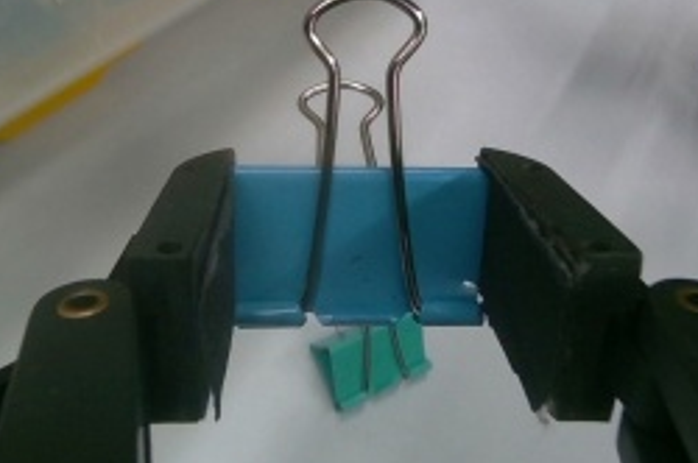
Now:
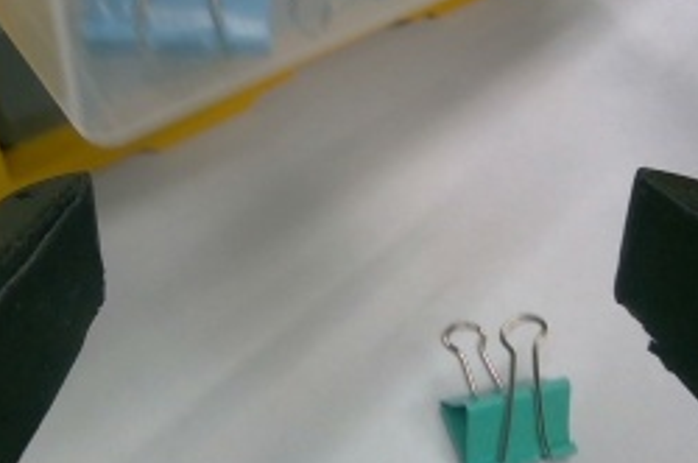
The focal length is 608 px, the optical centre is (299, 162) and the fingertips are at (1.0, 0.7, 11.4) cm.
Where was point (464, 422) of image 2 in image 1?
[329, 363]
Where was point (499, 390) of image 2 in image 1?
[359, 330]
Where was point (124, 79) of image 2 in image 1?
out of view
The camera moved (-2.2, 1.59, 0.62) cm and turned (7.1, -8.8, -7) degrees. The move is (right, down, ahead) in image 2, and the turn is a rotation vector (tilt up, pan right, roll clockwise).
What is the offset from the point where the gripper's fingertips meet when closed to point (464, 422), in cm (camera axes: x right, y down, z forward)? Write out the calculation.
Match in image 1: (329, 363)
Lens distortion: small
With the camera's turn undone = (329, 363) rotated by (-7.1, 8.8, 7) degrees = (396, 463)
Shift in x = 396 − 464 = -68 px
Pixels from centre = 396 − 299 = 97 px
Depth = (focal length × move right − pixels from centre × move ahead) ÷ shift = (608 × (-2.2) − 97 × 0.62) ÷ (-68) = (-1337.6 − 60.14) ÷ (-68) = -1397.74 ÷ (-68) = 20.6 cm
Right of the camera = (x − centre x) × depth ÷ focal length = (464 − 299) × 20.6 ÷ 608 = 5.6 cm
Down from the camera = (y − centre y) × depth ÷ focal length = (422 − 162) × 20.6 ÷ 608 = 8.8 cm
Offset = (right, down, depth) − fingertips = (5.6, 8.8, 20.6) − (1.0, 0.7, 11.4) = (4.6, 8.1, 9.2) cm
Between the fingers? no
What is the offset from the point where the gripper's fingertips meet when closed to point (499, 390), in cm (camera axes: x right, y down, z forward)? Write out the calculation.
Match in image 1: (359, 330)
Lens distortion: small
With the camera's turn undone = (359, 330) rotated by (-7.1, 8.8, 7) degrees = (433, 432)
Shift in x = 433 − 499 = -66 px
Pixels from centre = 433 − 299 = 134 px
Depth = (focal length × move right − pixels from centre × move ahead) ÷ shift = (608 × (-2.2) − 134 × 0.62) ÷ (-66) = (-1337.6 − 83.08) ÷ (-66) = -1420.68 ÷ (-66) = 21.5 cm
Right of the camera = (x − centre x) × depth ÷ focal length = (499 − 299) × 21.5 ÷ 608 = 7.1 cm
Down from the camera = (y − centre y) × depth ÷ focal length = (390 − 162) × 21.5 ÷ 608 = 8.1 cm
Offset = (right, down, depth) − fingertips = (7.1, 8.1, 21.5) − (1.0, 0.7, 11.4) = (6.1, 7.4, 10.1) cm
Between the fingers? no
